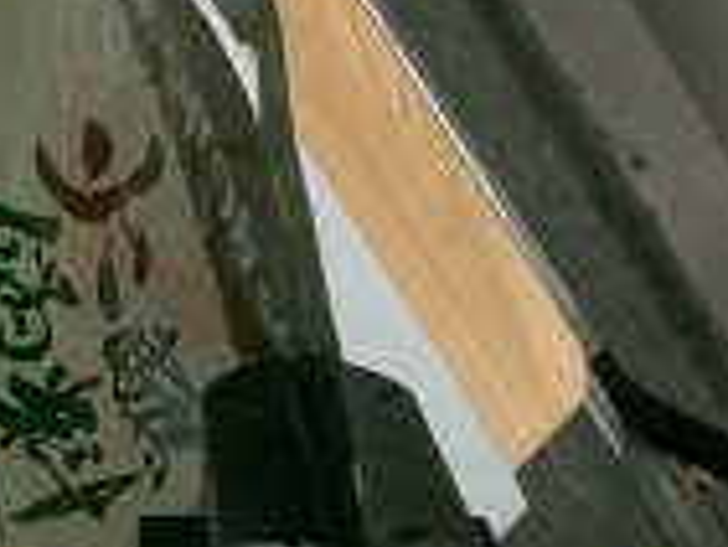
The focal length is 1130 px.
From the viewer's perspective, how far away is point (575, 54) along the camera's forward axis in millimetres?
1537

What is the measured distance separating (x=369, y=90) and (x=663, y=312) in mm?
1062

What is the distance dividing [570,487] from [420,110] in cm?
89.2

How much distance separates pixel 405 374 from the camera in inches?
17.49

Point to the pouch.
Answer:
(49, 291)

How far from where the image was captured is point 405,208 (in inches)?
19.40

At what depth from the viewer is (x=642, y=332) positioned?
4.782ft

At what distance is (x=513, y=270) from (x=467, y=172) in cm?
4.9

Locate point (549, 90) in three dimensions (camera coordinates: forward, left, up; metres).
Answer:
(1.489, -0.227, 0.227)

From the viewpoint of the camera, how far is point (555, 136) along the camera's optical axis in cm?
146.8

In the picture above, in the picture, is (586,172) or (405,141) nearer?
(405,141)

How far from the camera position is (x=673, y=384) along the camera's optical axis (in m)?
1.461

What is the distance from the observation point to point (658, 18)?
5.427 ft

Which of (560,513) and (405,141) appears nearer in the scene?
(405,141)

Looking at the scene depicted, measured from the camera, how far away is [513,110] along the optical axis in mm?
1441

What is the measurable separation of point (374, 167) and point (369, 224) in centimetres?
2.7

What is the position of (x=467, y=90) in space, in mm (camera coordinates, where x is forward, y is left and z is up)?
(1407, -118, 217)

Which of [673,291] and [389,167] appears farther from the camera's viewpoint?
[673,291]
